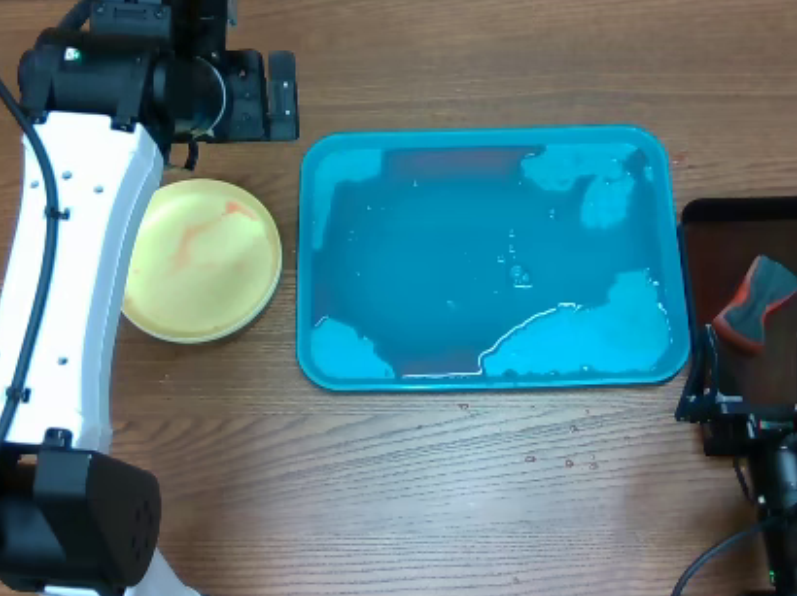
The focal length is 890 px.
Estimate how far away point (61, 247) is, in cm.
45.4
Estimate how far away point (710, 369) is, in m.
0.699
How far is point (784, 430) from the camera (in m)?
0.678
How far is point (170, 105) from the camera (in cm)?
51.0
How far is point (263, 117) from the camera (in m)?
0.666
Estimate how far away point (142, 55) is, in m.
0.489
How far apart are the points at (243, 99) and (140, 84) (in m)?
0.187
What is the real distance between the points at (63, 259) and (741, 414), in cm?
49.7
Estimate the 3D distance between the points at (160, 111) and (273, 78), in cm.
18.6
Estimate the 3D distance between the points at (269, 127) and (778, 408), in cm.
44.7
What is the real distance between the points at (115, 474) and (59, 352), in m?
0.068
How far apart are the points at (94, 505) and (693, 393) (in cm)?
49.3
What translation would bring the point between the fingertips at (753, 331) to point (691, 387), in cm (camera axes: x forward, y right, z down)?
-1.6, -5.8, 4.6
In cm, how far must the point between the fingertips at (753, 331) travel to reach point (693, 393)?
7.7
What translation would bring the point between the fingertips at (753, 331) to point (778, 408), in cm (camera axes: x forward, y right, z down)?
-6.5, -0.6, 5.7
